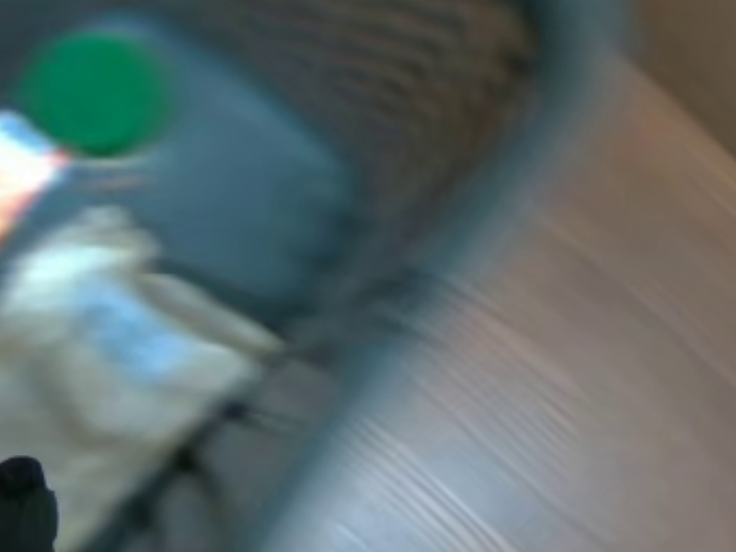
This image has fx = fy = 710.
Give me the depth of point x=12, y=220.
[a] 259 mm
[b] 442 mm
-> b
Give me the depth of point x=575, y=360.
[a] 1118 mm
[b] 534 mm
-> b
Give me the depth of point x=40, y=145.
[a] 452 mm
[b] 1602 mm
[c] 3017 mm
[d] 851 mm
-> a
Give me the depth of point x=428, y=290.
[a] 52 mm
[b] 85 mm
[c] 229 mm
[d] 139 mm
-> c
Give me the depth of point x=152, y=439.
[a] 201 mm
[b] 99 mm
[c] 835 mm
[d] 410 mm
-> d
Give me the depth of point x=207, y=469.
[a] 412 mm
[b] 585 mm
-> a
